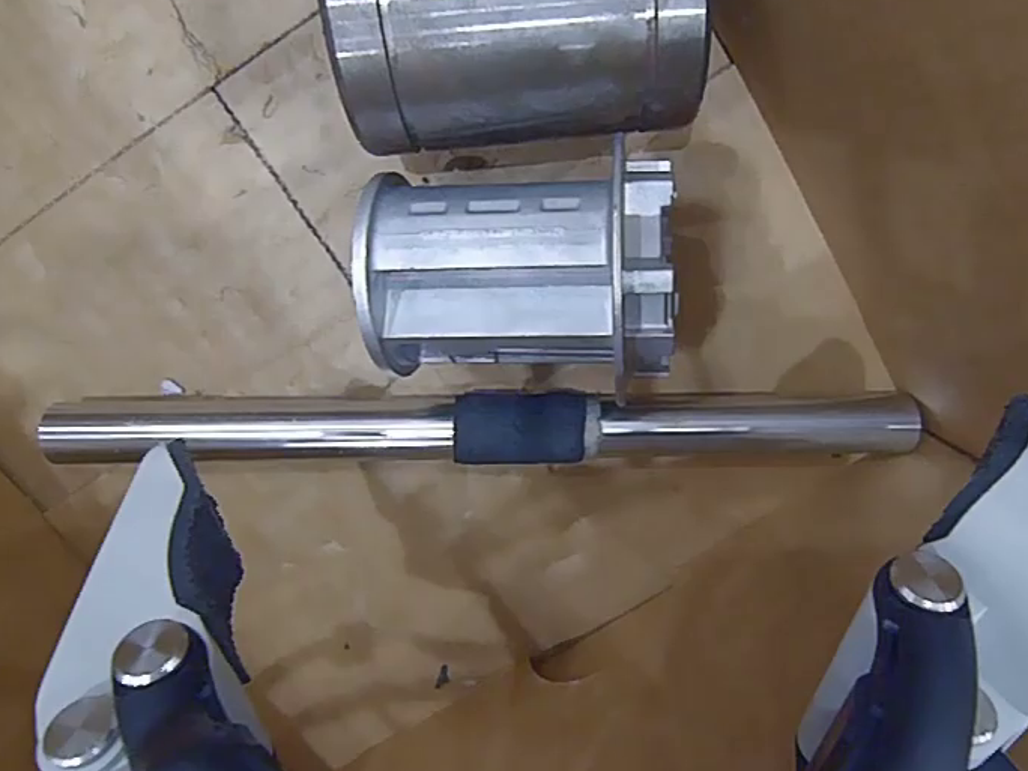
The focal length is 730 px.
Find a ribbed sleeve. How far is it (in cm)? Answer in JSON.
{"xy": [499, 281], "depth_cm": 14.3}
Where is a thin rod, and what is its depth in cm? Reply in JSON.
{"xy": [284, 432], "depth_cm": 17.6}
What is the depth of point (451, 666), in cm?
21.1
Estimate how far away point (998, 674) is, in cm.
7.4
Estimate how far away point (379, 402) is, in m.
0.180
